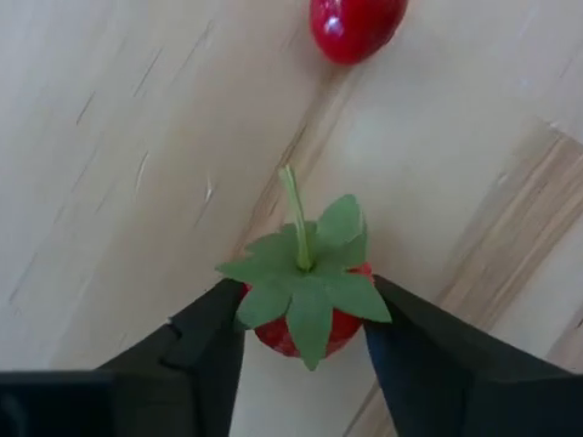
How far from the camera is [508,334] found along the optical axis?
0.121m

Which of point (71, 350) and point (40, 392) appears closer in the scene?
point (40, 392)

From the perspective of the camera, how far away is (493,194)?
11.6 cm

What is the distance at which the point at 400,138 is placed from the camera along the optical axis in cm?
11.1

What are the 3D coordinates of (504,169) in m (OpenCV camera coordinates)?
(0.061, -0.014, 0.116)

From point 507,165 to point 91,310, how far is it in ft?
0.407

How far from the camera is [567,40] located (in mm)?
114

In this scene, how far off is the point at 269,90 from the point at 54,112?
5.6 cm

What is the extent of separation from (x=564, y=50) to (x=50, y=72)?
14.0 centimetres

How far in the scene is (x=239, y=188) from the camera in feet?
0.350

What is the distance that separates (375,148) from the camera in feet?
0.362

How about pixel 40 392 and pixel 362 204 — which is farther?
pixel 362 204

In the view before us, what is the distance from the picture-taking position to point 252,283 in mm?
89

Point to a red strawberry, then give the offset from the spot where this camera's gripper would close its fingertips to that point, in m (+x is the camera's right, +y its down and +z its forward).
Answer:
[307, 318], offset (0.000, 0.001, -0.025)

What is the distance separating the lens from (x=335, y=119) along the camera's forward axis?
0.108 meters

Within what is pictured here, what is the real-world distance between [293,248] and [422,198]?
0.042 meters

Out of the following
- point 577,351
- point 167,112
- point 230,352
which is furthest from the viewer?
point 577,351

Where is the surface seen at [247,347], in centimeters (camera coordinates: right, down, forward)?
(-1.3, 3.7, 11.1)
